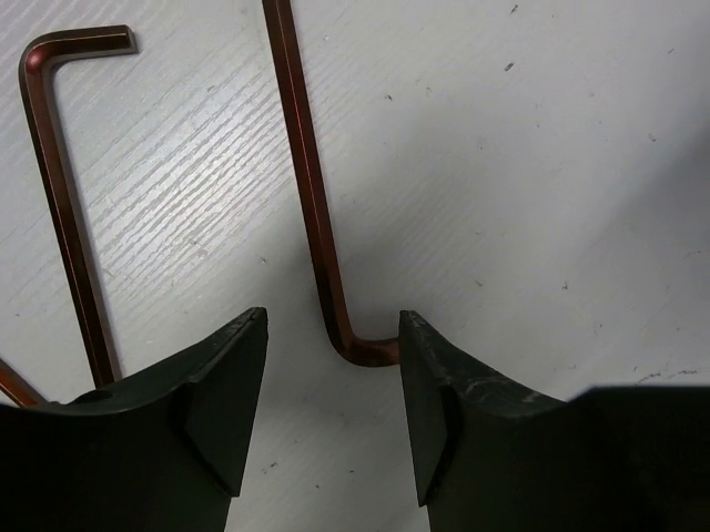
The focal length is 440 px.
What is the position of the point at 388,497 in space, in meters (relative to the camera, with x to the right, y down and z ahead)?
(0.020, 0.106, 0.202)

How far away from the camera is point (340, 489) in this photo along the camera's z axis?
19.8 centimetres

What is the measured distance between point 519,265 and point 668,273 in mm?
76

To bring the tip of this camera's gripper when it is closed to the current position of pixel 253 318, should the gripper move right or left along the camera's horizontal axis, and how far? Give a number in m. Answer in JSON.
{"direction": "left", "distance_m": 0.023}

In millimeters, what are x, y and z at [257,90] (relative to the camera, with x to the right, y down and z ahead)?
(-34, -69, 166)

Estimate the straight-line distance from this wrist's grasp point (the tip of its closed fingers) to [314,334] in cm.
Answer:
3.7

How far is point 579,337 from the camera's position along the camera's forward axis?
202mm

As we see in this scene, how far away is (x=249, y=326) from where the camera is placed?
0.12m

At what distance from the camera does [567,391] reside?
0.20 metres

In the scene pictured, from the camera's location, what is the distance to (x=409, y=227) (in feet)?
0.60

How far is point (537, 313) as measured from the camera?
0.20 metres

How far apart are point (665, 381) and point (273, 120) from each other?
0.726ft

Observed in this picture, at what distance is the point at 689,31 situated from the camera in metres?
0.18

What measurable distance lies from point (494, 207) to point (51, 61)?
0.581 ft

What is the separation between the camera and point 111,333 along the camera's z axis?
17.3cm

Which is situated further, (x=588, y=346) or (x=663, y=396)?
(x=588, y=346)

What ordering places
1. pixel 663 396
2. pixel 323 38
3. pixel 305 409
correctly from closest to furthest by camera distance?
pixel 663 396, pixel 323 38, pixel 305 409

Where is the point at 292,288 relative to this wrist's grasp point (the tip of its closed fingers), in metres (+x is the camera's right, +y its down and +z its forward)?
(-0.017, -0.009, 0.030)

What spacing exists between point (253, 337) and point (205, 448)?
0.05 metres

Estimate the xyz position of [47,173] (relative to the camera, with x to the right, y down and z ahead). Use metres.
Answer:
(-0.109, -0.035, 0.157)

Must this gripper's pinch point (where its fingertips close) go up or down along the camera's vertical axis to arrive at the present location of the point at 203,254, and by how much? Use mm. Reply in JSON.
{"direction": "up", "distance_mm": 23}

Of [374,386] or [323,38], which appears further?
[374,386]

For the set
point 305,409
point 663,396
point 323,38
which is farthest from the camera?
point 305,409

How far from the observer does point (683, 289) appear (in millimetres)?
205

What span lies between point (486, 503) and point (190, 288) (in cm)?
14.2

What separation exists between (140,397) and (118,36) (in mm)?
138

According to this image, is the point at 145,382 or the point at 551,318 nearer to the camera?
the point at 145,382
